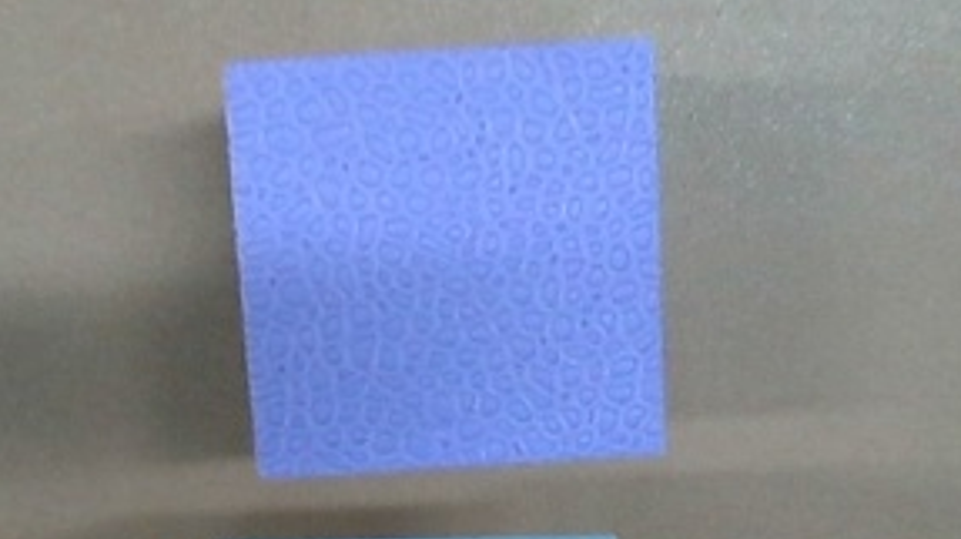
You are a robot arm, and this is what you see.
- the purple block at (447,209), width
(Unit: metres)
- 0.058 m
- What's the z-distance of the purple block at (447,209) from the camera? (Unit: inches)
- 7.1 in
